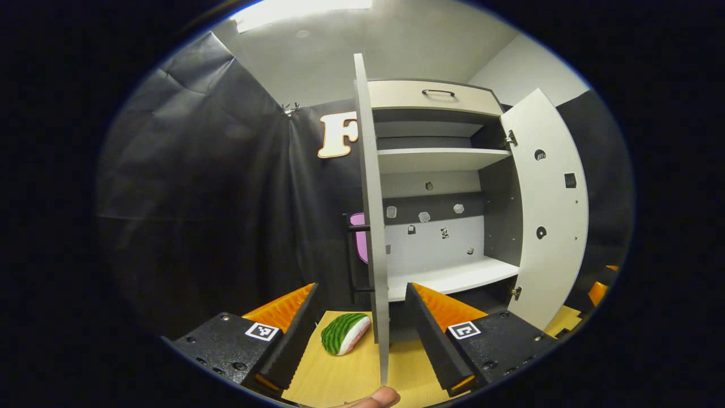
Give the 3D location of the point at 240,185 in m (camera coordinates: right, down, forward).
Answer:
(-0.236, -0.048, 0.293)

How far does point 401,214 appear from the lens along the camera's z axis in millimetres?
353

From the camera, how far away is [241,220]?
289mm

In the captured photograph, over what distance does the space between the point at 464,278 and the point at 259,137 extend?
1.689 ft

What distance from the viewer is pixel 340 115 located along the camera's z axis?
45.1 cm

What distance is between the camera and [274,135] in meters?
0.388

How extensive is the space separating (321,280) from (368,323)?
0.195 meters

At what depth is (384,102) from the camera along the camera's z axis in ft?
0.724

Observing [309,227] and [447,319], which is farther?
[309,227]

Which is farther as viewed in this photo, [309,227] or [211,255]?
[309,227]

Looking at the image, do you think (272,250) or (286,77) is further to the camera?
(286,77)

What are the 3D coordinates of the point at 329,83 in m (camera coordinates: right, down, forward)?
(-0.127, -0.548, 0.547)

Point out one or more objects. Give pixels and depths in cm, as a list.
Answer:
- toy watermelon slice (345, 333): 23.1 cm

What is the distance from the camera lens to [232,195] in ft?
0.903

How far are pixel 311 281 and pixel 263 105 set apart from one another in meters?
0.536

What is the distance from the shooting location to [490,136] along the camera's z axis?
25.4cm

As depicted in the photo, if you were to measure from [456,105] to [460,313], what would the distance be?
0.299m

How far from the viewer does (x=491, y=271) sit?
226 mm
